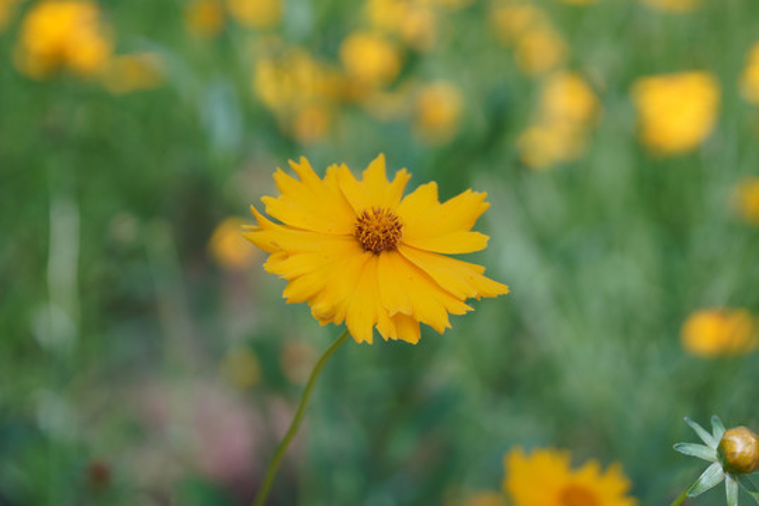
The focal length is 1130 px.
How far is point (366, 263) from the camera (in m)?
0.221
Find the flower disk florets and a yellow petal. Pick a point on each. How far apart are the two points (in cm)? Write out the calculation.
Flower disk florets: pixel (378, 231), depth ≈ 22.3 cm
Yellow petal: pixel (454, 274), depth ≈ 21.1 cm
Offset across the image ≈ 1.7 cm
Depth offset = 22.3 - 21.1 = 1.2 cm
Total distance = sqrt(offset across the image^2 + depth offset^2) = sqrt(1.7^2 + 1.2^2) = 2.1 cm
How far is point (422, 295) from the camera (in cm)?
21.1
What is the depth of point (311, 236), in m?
0.217
